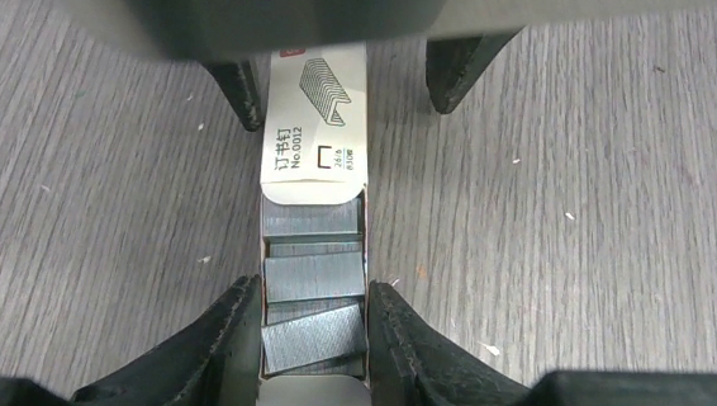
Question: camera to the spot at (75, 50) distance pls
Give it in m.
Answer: 0.182m

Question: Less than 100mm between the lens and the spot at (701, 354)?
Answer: Nope

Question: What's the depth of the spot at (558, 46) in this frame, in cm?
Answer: 19.8cm

